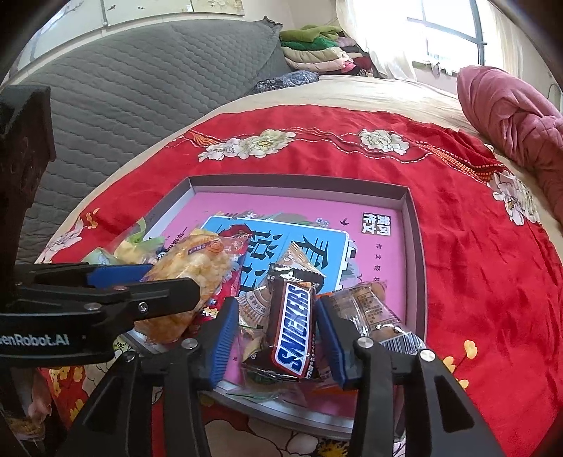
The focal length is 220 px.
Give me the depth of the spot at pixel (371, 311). From the viewpoint of this photo, the spot at pixel (371, 311) is 11 centimetres away.
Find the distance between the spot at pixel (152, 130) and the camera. The spot at pixel (152, 130) appears at a camera distance of 61 centimetres.
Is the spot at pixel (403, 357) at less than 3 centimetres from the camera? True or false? False.
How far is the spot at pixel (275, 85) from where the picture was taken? The spot at pixel (275, 85) is at a depth of 92 centimetres.
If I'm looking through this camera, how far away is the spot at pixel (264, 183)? The depth of the spot at pixel (264, 183) is 26 centimetres.
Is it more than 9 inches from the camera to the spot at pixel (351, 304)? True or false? False.
